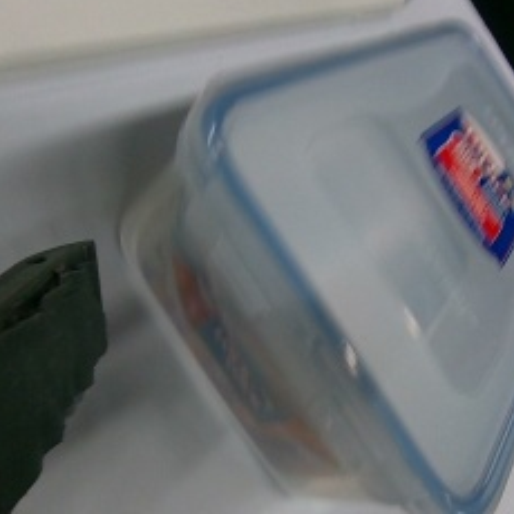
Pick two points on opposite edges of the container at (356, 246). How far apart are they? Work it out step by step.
Real size ≈ 12.7 cm
Edges: (250, 75), (508, 467)
Size in the image = sqrt((508 - 250)^2 + (467 - 75)^2) = 469 px
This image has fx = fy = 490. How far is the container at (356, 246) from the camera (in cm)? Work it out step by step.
Depth = focal length * real size / size in the image = 490 * 12.7 / 469 = 13.3 cm
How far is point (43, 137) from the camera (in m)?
0.156
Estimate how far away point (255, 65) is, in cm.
23.7
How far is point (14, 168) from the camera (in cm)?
14.6
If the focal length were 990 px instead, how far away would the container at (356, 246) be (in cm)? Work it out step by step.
Depth = focal length * real size / size in the image = 990 * 12.7 / 469 = 26.8 cm
